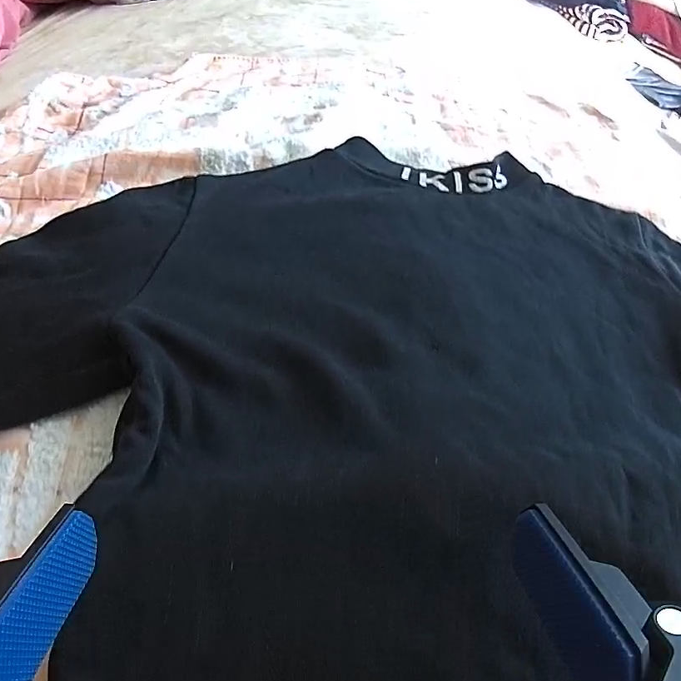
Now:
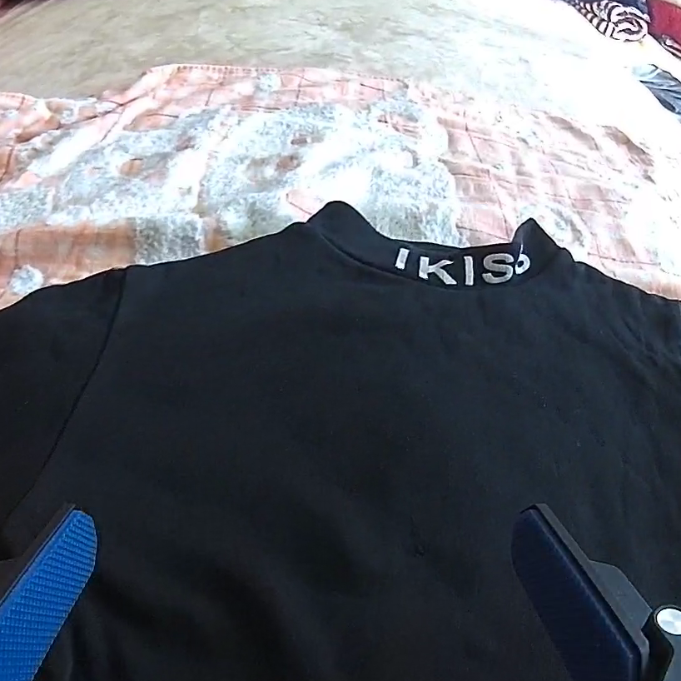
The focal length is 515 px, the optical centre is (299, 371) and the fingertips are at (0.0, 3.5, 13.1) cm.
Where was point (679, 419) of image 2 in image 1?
[643, 290]
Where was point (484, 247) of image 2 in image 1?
[469, 166]
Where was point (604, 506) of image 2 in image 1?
[585, 345]
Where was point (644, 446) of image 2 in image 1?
[614, 305]
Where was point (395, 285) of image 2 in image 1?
[402, 189]
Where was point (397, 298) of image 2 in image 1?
[404, 195]
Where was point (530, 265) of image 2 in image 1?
[507, 182]
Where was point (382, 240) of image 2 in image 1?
[390, 162]
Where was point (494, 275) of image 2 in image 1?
[477, 185]
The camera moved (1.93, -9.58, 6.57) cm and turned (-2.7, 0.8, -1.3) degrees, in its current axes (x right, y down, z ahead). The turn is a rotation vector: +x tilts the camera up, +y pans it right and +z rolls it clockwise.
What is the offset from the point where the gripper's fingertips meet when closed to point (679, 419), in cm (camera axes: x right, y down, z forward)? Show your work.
Match in image 1: (643, 290)
Lens distortion: too large to triangulate
Depth ~ 24.1 cm
Right of the camera ~ 22.4 cm
Down from the camera ~ 2.8 cm
From the fingertips = (right, down, depth) - fingertips = (22.4, 2.8, 24.1) - (0.0, 3.5, 13.1) = (22.4, -0.7, 11.0) cm
Would closing now pinch that exact spot? no
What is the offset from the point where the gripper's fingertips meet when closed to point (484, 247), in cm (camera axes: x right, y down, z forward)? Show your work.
Match in image 1: (469, 166)
Lens distortion: too large to triangulate
Depth ~ 27.9 cm
Right of the camera ~ 10.8 cm
Down from the camera ~ -7.2 cm
From the fingertips = (right, down, depth) - fingertips = (10.8, -7.2, 27.9) - (0.0, 3.5, 13.1) = (10.8, -10.7, 14.8) cm
Would closing now pinch that exact spot? no
